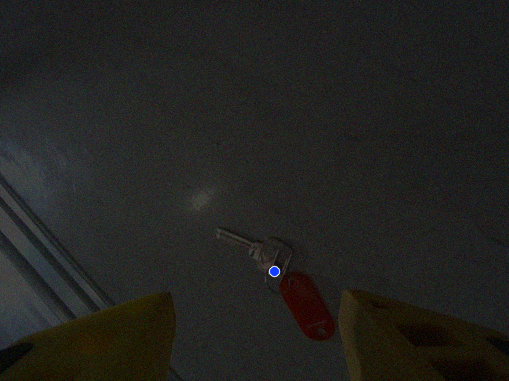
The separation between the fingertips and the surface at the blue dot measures 4.3 in.
